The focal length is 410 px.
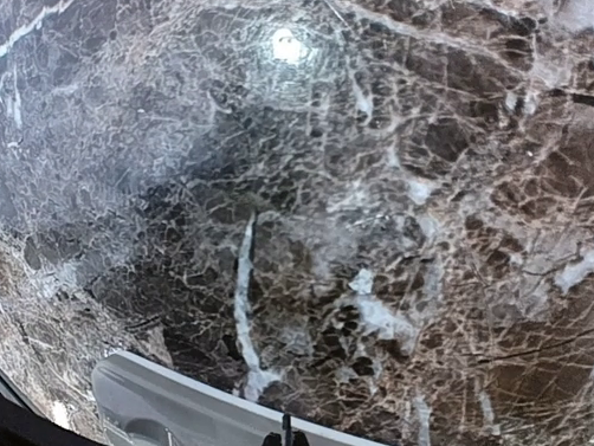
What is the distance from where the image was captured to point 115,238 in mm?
126

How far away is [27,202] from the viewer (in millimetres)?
150

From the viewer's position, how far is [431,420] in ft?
0.296

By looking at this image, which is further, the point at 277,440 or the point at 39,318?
the point at 39,318

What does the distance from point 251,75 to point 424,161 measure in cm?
4.4

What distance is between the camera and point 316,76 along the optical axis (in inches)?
3.31

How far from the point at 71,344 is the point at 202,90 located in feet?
0.444

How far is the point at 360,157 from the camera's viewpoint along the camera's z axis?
84mm

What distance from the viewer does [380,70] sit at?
3.06 inches

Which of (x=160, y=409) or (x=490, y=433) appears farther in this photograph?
(x=160, y=409)

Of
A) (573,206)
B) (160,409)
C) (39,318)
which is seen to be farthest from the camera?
(39,318)

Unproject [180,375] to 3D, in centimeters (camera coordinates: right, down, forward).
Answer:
(-3.8, 4.9, 12.1)

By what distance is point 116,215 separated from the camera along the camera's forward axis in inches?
4.84

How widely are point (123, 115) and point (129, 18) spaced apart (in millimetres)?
30

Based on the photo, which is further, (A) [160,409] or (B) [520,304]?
(A) [160,409]

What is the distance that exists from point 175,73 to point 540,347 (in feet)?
0.364

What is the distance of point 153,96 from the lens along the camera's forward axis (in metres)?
0.105

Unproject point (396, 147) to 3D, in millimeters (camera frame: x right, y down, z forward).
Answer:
(20, -16, 80)

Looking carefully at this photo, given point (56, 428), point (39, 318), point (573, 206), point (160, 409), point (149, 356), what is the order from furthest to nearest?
point (39, 318) → point (149, 356) → point (160, 409) → point (56, 428) → point (573, 206)

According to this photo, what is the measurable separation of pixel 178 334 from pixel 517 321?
0.098 m

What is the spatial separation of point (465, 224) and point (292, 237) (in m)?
0.040

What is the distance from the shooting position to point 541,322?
74 mm

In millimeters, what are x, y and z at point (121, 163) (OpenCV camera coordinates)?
(-54, -19, 116)
